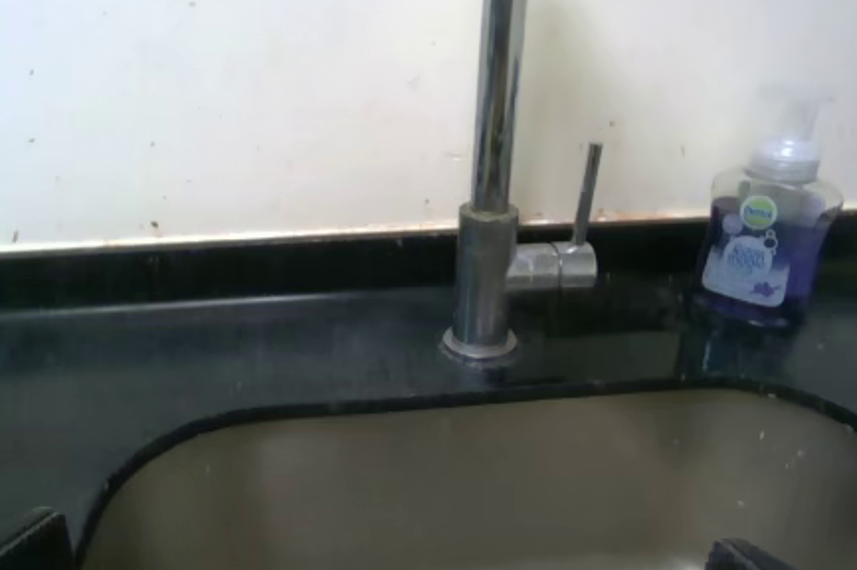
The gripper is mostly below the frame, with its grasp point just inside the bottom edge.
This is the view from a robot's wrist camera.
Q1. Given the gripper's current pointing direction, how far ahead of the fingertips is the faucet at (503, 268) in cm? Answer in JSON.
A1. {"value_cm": 31.4}

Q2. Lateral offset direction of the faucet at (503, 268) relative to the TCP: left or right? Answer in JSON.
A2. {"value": "right"}

